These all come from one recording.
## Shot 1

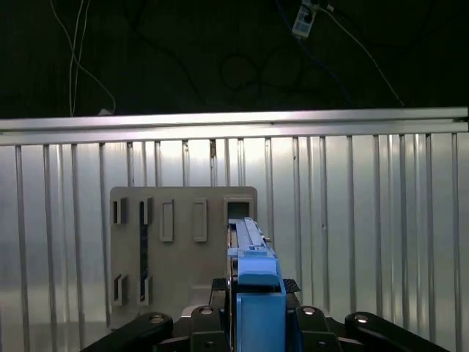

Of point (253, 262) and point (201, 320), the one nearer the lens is point (201, 320).
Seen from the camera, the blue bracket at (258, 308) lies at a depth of 4.8 in.
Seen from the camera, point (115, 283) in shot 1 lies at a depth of 15.4 in.
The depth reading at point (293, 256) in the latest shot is 16.7 in.
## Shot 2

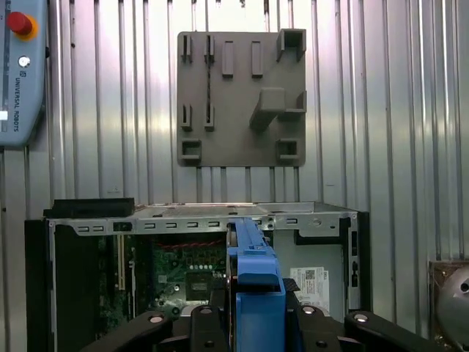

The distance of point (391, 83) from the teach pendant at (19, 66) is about 23.1 in.
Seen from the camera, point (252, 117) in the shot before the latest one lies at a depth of 16.5 in.
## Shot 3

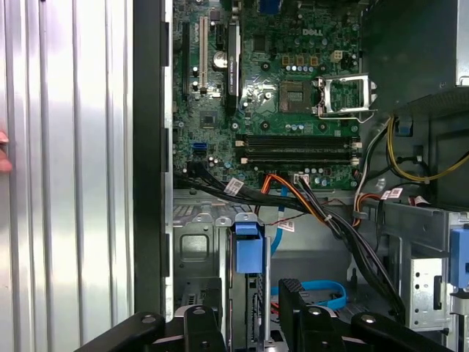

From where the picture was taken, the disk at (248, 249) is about 9.0 in away.
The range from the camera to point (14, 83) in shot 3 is 14.2 in.
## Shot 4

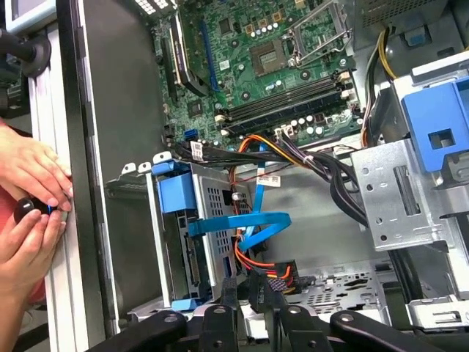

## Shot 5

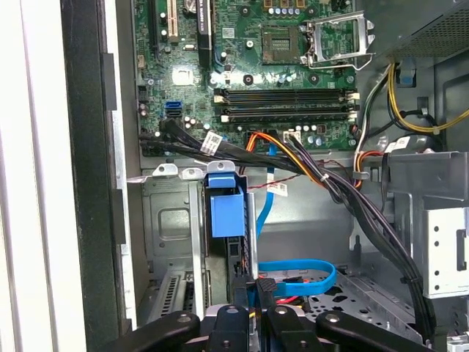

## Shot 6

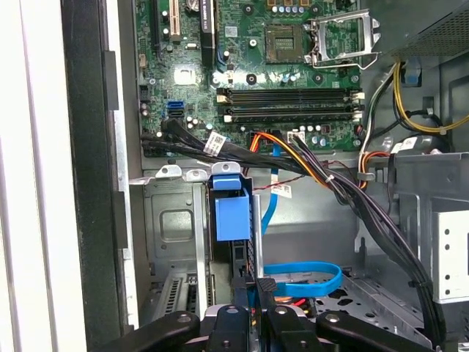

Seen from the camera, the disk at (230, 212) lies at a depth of 7.0 in.
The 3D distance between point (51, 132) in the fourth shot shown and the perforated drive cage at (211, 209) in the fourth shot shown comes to 16.8 in.
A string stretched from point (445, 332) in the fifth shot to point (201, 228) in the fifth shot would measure 7.0 in.
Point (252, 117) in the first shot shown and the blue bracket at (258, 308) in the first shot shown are 13.1 in apart.
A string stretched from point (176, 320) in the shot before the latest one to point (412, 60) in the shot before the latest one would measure 14.2 in.
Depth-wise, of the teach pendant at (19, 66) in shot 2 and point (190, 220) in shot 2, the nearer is point (190, 220) in shot 2.
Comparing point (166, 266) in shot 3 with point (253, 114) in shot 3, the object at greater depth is point (253, 114) in shot 3.
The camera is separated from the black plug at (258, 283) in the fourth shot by 6.8 in.
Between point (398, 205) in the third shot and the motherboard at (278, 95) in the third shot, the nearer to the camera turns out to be point (398, 205) in the third shot.
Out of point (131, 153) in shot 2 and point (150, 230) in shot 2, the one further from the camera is point (131, 153) in shot 2.
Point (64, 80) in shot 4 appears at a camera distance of 10.3 in.
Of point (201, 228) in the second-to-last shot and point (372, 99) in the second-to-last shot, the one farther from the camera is point (372, 99) in the second-to-last shot.
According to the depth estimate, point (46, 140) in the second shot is 18.5 in from the camera.
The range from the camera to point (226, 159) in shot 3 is 14.4 in.
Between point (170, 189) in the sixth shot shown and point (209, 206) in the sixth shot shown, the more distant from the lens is point (170, 189) in the sixth shot shown.
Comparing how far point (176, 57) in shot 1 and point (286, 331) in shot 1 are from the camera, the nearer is point (286, 331) in shot 1.
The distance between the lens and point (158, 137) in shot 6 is 11.8 in.
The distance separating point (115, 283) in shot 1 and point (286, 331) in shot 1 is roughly 13.2 in.
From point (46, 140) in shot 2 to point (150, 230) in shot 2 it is 11.8 in.
